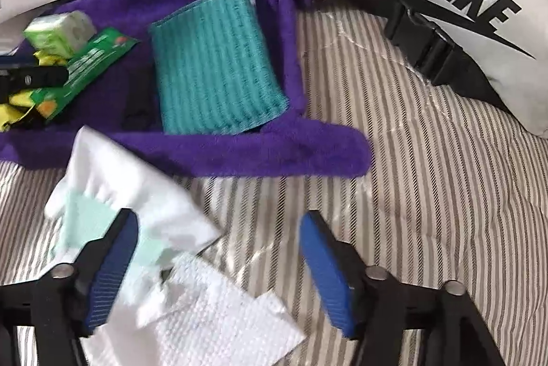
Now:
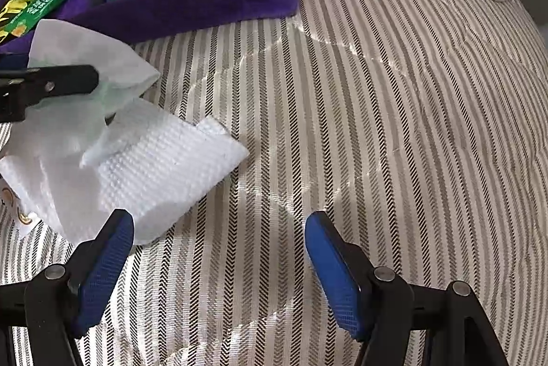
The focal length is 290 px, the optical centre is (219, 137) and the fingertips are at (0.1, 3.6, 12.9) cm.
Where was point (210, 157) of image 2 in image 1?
[269, 335]
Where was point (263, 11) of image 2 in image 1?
[336, 170]
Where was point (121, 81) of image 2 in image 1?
[178, 235]
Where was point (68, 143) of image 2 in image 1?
[123, 295]
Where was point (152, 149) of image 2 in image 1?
[211, 315]
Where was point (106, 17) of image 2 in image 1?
[161, 148]
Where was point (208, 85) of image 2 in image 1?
[273, 256]
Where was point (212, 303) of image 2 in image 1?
out of view
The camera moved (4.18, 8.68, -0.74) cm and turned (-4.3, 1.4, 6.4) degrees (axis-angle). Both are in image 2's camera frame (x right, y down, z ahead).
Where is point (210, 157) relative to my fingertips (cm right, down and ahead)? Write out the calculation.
Same point in image 1: (269, 335)
Lens distortion: too large to triangulate
Depth ≈ 15.3 cm
Right of the camera = (x - centre x) · depth / focal length = (210 - 219) · 15.3 / 290 = -0.5 cm
Down from the camera = (y - centre y) · depth / focal length = (157 - 137) · 15.3 / 290 = 1.1 cm
Offset = (right, down, depth) - fingertips = (-0.5, 1.1, 15.3) - (0.1, 3.6, 12.9) = (-0.6, -2.5, 2.4) cm
Would the fingertips close on that exact spot? no
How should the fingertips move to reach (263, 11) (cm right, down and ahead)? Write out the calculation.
Same point in image 1: (336, 170)
Lens distortion: too large to triangulate
Depth ≈ 18.5 cm
Right of the camera ≈ 3.0 cm
Down from the camera ≈ -8.7 cm
Offset = (right, down, depth) - fingertips = (3.0, -8.7, 18.5) - (0.1, 3.6, 12.9) = (2.9, -12.3, 5.6) cm
Would the fingertips close on that exact spot? no
